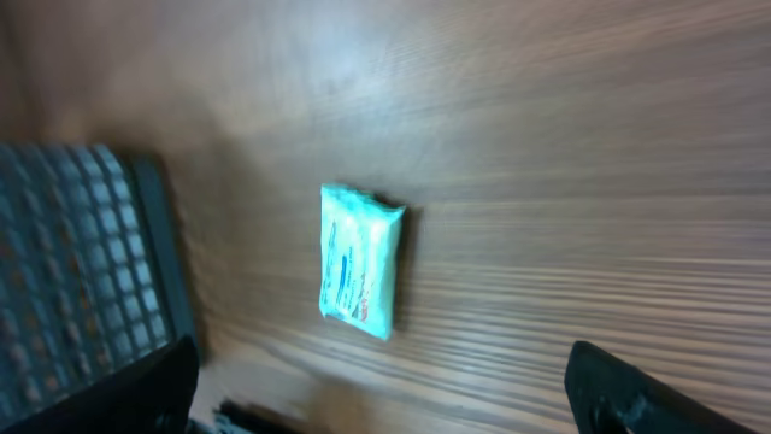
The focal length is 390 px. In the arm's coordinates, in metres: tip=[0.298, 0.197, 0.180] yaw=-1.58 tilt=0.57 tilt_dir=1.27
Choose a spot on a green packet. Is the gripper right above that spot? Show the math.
Green packet: at (359, 222)
Where the gripper would land: (540, 200)
Offset right in the image ≈ -0.130 m
Offset up in the image ≈ -0.030 m
Image right, in the arm's axes = (cos(yaw), sin(yaw)) = (cos(-1.58), sin(-1.58)) = (-0.009, -1.000)
Image up, in the arm's axes = (-sin(yaw), cos(yaw)) = (1.000, -0.009)
Move = offset right × image right + offset up × image up = -0.130 × (-0.009, -1.000) + (-0.030) × (1.000, -0.009) = (-0.029, 0.130) m
New position = tip + move = (0.298, 0.197) + (-0.029, 0.130) = (0.269, 0.327) m
Length of the move = √((-0.029)² + 0.130²) = 0.133 m
Lined up (within 0.02 m)? 0.133 ≥ 0.02, so no
